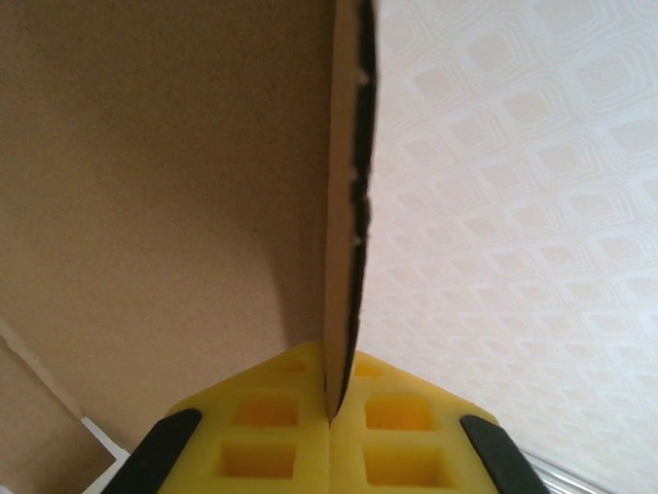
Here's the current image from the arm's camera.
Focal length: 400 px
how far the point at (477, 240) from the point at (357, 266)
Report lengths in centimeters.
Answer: around 36.3 centimetres
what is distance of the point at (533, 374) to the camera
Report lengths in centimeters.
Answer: around 51.2 centimetres
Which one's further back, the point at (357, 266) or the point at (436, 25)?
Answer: the point at (436, 25)
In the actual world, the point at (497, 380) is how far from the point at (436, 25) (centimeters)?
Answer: around 48.0 centimetres
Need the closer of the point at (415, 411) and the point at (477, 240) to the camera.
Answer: the point at (415, 411)
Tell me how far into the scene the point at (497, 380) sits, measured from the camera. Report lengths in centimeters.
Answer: around 56.7 centimetres
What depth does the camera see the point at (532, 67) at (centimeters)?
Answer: around 26.4 centimetres
